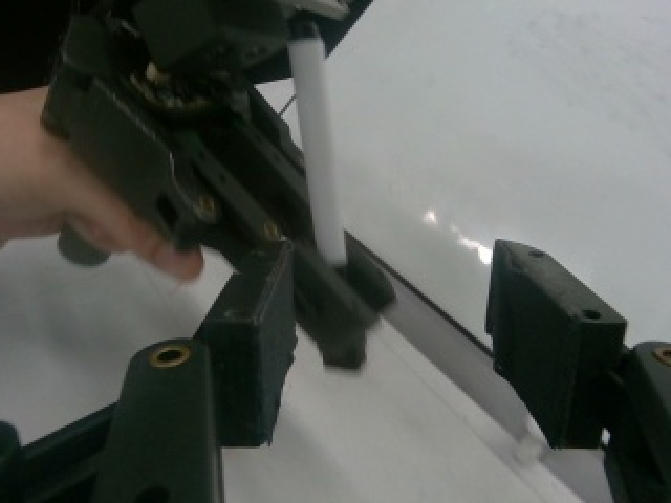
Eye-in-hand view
In this image, the depth of the spot at pixel (374, 483) is roughly 205 mm.
The depth at the whiteboard near (619, 135) is 231 mm.
In this image, the depth of the spot at pixel (414, 399) is roughly 238 mm.
In the depth comparison of the spot at pixel (378, 399) and the spot at pixel (5, 258), the closer one is the spot at pixel (378, 399).
The z-distance from the camera to the spot at pixel (550, 200) is 237 mm.
